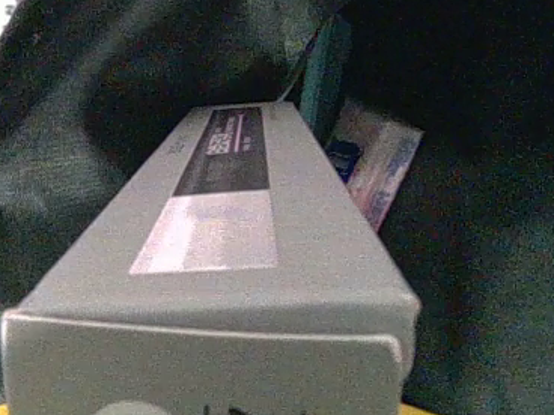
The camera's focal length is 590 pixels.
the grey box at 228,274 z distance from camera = 0.057 m
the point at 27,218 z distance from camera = 0.135 m
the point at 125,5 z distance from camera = 0.137 m
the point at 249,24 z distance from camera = 0.147 m
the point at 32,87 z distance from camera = 0.131 m
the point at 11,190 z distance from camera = 0.133 m
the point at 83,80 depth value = 0.134 m
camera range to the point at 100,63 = 0.135 m
